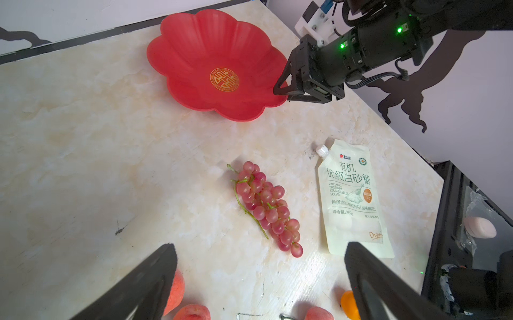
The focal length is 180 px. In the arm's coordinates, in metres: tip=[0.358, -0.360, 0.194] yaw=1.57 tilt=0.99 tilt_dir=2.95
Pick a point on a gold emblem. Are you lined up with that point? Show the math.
Gold emblem: at (223, 77)
Where the gripper would land if lowered vertically: (220, 255)
Error right in the picture ≈ -0.024 m
Error up in the picture ≈ 0.308 m
Picture right, in the arm's axes = (cos(yaw), sin(yaw)) = (cos(1.57), sin(1.57)) = (0.001, 1.000)
Picture up, in the arm's axes = (-sin(yaw), cos(yaw)) = (-1.000, 0.001)
Move = error right × picture right + error up × picture up = -0.024 × (0.001, 1.000) + 0.308 × (-1.000, 0.001) = (-0.308, -0.024) m
Target = tip + move = (0.358, -0.360) + (-0.308, -0.024) = (0.050, -0.384) m
Distance to move = √((-0.308)² + (-0.024)²) = 0.309 m
Lined up (within 0.02 m)? 0.309 ≥ 0.02, so no
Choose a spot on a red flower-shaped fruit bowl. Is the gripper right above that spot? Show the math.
Red flower-shaped fruit bowl: at (218, 60)
Where the gripper would land if lowered vertically: (220, 255)
Error right in the picture ≈ -0.039 m
Error up in the picture ≈ 0.349 m
Picture right, in the arm's axes = (cos(yaw), sin(yaw)) = (cos(1.57), sin(1.57)) = (0.001, 1.000)
Picture up, in the arm's axes = (-sin(yaw), cos(yaw)) = (-1.000, 0.001)
Move = error right × picture right + error up × picture up = -0.039 × (0.001, 1.000) + 0.349 × (-1.000, 0.001) = (-0.349, -0.039) m
Target = tip + move = (0.358, -0.360) + (-0.349, -0.039) = (0.009, -0.399) m
Distance to move = √((-0.349)² + (-0.039)²) = 0.351 m
Lined up (within 0.02 m)? 0.351 ≥ 0.02, so no
